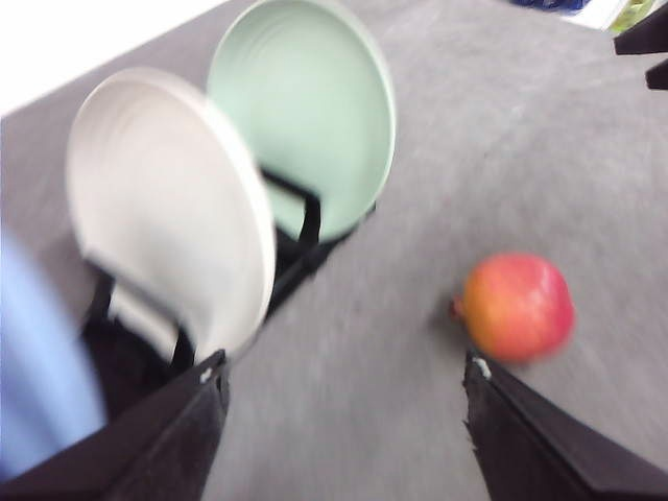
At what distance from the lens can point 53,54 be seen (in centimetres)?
63.6

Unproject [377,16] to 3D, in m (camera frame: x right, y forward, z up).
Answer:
(0.050, 0.801, 0.393)

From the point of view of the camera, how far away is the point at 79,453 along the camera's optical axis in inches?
3.07

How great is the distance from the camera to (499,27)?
764 millimetres

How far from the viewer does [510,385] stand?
10.5 centimetres

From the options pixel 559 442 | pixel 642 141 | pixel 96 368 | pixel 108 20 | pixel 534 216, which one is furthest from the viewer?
pixel 108 20

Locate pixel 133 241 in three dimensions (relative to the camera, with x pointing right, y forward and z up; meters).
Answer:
(-0.172, 0.383, 0.007)

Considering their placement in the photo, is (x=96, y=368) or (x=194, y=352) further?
(x=96, y=368)

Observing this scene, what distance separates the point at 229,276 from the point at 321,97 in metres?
0.187

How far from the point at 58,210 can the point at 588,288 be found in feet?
1.727

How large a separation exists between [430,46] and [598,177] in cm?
34.4

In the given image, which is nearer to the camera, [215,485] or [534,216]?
[215,485]

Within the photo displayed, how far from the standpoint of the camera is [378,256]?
0.456 m

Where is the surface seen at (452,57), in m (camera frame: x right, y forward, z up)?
(0.155, 0.703, 0.284)

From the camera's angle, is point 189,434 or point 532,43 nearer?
point 189,434

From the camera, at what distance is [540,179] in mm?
525

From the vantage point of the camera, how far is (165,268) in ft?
1.207

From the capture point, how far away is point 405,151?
22.05 inches

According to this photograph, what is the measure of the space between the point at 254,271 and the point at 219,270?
0.039m

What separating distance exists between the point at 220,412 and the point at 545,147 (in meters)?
0.542

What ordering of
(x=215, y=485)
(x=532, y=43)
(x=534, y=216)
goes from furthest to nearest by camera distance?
(x=532, y=43)
(x=534, y=216)
(x=215, y=485)

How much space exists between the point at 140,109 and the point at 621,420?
0.414 m

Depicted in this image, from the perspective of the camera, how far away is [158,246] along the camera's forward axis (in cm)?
37.0
